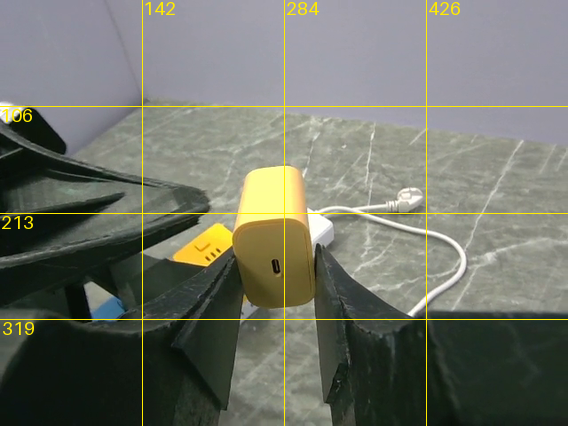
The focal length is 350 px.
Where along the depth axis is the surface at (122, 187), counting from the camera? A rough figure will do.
15 cm
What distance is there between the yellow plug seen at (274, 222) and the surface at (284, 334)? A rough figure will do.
28 cm
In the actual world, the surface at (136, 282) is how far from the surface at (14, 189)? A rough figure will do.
10 cm
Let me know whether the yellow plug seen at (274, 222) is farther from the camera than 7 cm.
Yes
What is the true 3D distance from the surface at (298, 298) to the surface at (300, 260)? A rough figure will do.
2 cm
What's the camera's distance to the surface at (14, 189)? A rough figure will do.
15 cm
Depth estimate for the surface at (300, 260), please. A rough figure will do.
13 cm
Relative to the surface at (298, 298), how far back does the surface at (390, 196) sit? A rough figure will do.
37 cm
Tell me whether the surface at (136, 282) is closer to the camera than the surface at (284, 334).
Yes
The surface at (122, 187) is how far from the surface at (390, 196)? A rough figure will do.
41 cm
